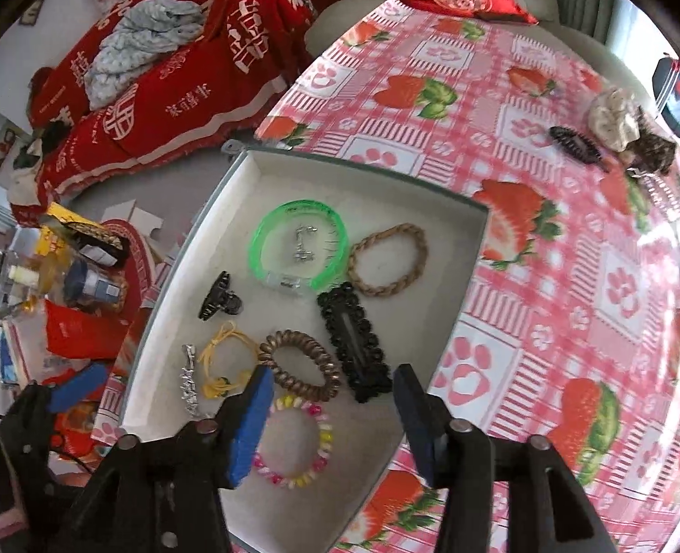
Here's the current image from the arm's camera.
- What depth would a depth sensor at the camera report for pixel (269, 317)? No need to be exact. Tell me briefly.
- In this image, the depth of pixel (269, 317) is roughly 8in.
- What depth would a depth sensor at the camera report for pixel (233, 374)? No need to be exact. Tell me briefly.
- In this image, the depth of pixel (233, 374) is roughly 8in.
- What depth would a depth sensor at the camera report for pixel (512, 215)? No need to be exact. Tell me briefly.
- In this image, the depth of pixel (512, 215) is roughly 8in.
- What depth would a depth sensor at the camera report for pixel (360, 113)? No need to be exact. Tell me briefly.
- In this image, the depth of pixel (360, 113) is roughly 10in.
- What depth would a depth sensor at the camera report for pixel (321, 255)? No need to be exact. Tell me briefly.
- In this image, the depth of pixel (321, 255) is roughly 8in.
- What depth would a depth sensor at the camera report for pixel (171, 375)? No need to be exact. Tell me briefly.
- In this image, the depth of pixel (171, 375) is roughly 8in.
